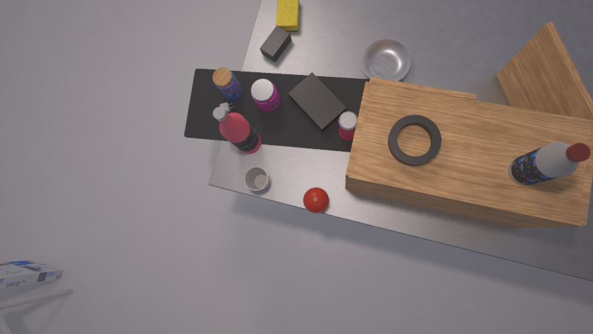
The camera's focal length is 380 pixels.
Say the depth of the bowl located at (386,59). (in cm) A rough figure will do.
118
For this image, determine the depth of the spot at (515,73). (in cm) A rough figure will do.
103
dist the can located at (347,125) to the spot at (545,236) (cm)? A rough figure will do.
63
From the camera's point of view, is the can located at (347,125) more than 60cm away?
yes
what is distance of the box located at (276,44) to the camera
(in cm) A rough figure will do.
119
Which is further off, the spot at (390,197) or the spot at (433,262)?
spot at (433,262)
